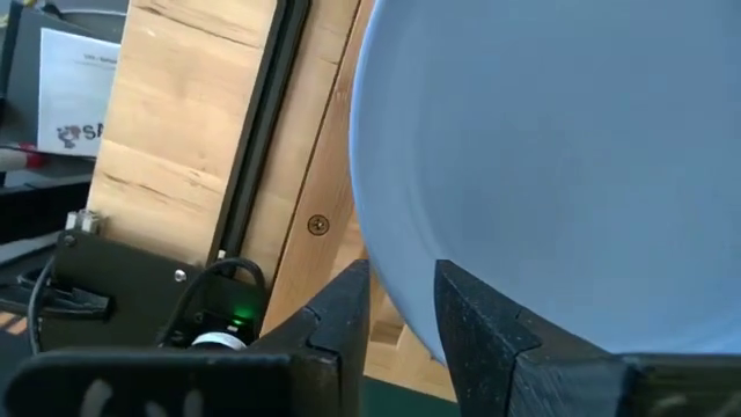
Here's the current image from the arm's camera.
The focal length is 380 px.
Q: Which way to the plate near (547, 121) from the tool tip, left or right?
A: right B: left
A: A
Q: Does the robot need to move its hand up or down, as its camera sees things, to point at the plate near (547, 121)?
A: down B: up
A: B
